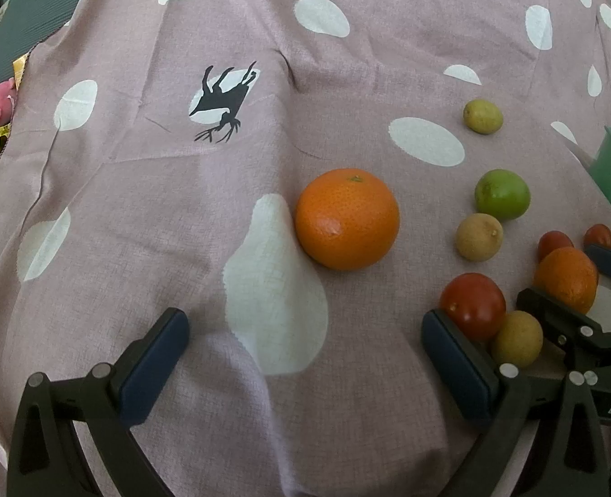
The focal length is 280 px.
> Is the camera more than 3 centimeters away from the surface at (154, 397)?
yep
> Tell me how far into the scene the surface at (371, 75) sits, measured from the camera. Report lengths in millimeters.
217 millimeters
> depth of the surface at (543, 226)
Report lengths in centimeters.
15 centimeters
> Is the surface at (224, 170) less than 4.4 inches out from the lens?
nope
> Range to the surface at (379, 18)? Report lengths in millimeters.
237 millimeters
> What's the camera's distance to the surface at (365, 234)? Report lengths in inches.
4 inches
